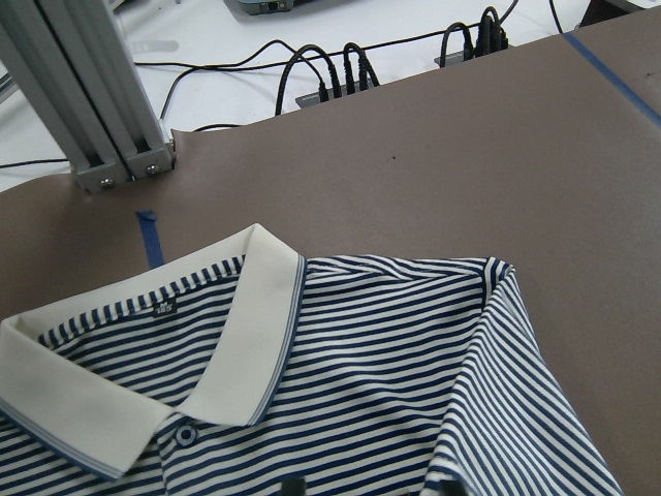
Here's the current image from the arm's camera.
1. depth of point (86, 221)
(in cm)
33.6 centimetres
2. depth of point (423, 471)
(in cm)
24.5 centimetres
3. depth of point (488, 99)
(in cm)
40.0 centimetres
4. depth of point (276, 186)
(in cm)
35.2 centimetres
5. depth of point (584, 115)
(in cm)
38.9 centimetres
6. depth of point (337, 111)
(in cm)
39.4 centimetres
